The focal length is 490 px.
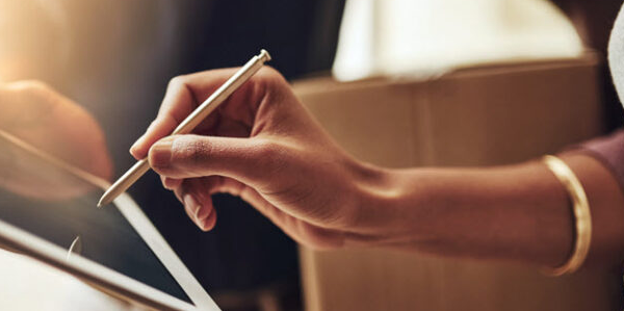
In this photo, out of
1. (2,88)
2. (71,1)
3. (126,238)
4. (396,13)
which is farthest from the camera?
(396,13)

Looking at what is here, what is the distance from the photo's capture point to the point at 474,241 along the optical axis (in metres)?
0.47

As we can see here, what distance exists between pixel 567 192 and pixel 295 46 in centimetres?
35

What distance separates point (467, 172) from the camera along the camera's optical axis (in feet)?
1.57

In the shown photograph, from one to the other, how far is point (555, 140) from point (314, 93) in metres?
0.29

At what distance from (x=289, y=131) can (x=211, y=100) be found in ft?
0.21

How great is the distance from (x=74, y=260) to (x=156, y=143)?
0.31 feet

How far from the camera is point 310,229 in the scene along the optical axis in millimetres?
429

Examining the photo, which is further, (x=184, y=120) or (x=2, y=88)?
(x=2, y=88)

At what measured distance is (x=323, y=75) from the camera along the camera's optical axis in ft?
2.16

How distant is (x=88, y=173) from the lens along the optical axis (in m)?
0.42

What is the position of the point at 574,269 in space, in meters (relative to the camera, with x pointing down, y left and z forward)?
(0.11, -0.25, 0.49)

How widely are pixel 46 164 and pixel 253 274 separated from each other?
1.00 feet

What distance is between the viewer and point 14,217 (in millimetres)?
240

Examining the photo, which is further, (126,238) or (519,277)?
(519,277)

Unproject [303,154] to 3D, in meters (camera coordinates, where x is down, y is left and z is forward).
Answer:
(0.00, 0.01, 0.35)

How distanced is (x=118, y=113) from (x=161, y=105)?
0.20m

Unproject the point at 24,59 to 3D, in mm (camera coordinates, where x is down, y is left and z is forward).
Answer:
(-111, 334, 542)

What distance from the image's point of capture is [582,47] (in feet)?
2.16

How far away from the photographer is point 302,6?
0.62 meters

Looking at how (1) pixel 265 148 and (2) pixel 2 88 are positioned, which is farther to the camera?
(2) pixel 2 88

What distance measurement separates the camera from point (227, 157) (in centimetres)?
30

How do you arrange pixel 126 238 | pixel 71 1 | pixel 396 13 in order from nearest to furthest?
pixel 126 238
pixel 71 1
pixel 396 13
